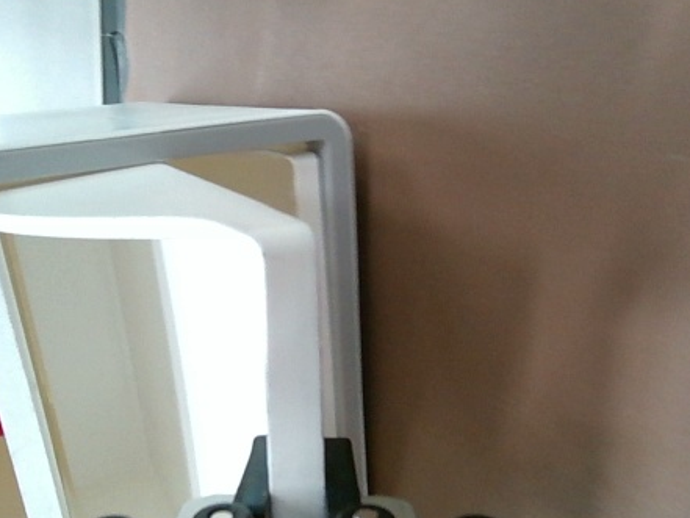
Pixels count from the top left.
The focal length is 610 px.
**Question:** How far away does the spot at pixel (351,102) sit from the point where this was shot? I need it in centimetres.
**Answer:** 28.4 cm.

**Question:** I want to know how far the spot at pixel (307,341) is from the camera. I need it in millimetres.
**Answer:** 131 mm.

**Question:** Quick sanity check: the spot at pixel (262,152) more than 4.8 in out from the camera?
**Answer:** Yes.

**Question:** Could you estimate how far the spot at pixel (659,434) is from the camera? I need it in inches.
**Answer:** 6.8 in.

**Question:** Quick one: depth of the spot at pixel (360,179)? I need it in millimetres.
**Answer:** 287 mm.

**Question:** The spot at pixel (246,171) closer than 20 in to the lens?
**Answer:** Yes.

